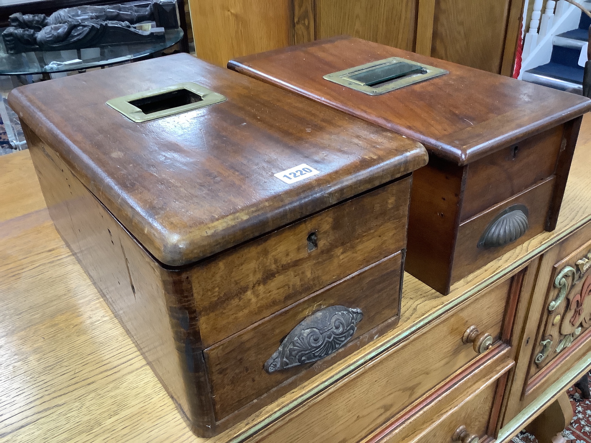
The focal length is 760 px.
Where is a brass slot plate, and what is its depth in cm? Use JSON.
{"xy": [388, 82], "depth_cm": 86.8}
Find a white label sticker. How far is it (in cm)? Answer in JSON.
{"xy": [296, 174], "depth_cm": 63.2}
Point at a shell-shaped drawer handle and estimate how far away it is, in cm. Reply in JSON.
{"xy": [315, 338], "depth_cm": 68.5}
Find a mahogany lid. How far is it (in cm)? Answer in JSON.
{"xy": [207, 154], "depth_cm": 66.7}
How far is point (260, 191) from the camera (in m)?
0.61
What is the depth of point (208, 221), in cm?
57.6
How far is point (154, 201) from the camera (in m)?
0.60
